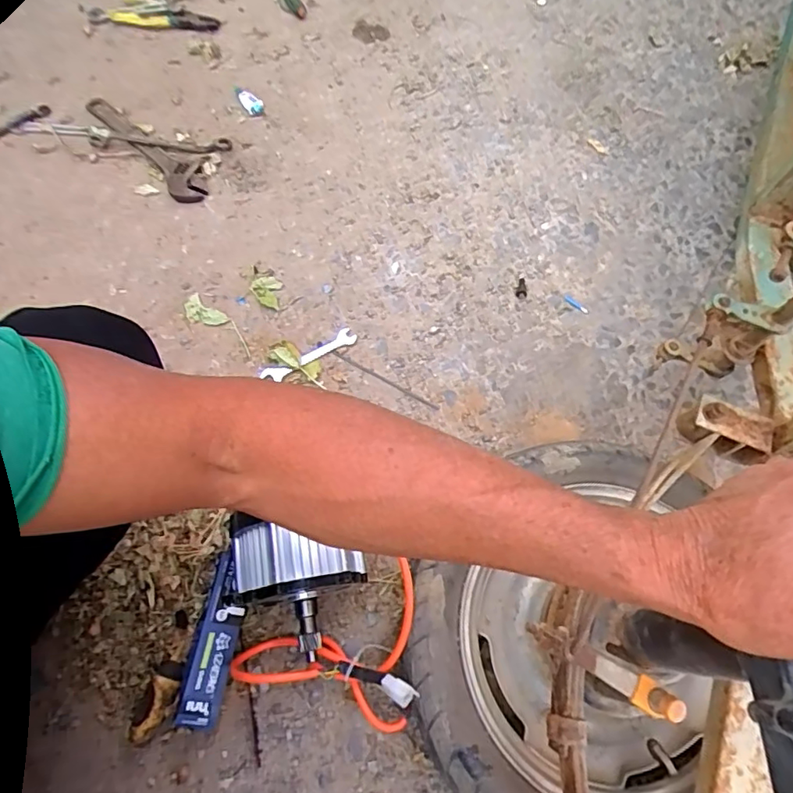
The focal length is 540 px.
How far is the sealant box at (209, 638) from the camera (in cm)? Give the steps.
Edge pixels: (230, 546), (184, 728)
True size across the view: about 20.7 cm
Size in the image = sqrt((230 - 184)^2 + (728 - 546)^2) = 188 px
Distance from the camera = focal length * true size / size in the image = 540 * 20.7 / 188 = 59.5 cm
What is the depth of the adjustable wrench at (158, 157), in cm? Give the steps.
Edge pixels: (99, 98), (201, 202)
True size across the view: about 24.2 cm
Size in the image = sqrt((201 - 99)^2 + (202 - 98)^2) = 146 px
Distance from the camera = focal length * true size / size in the image = 540 * 24.2 / 146 = 89.5 cm
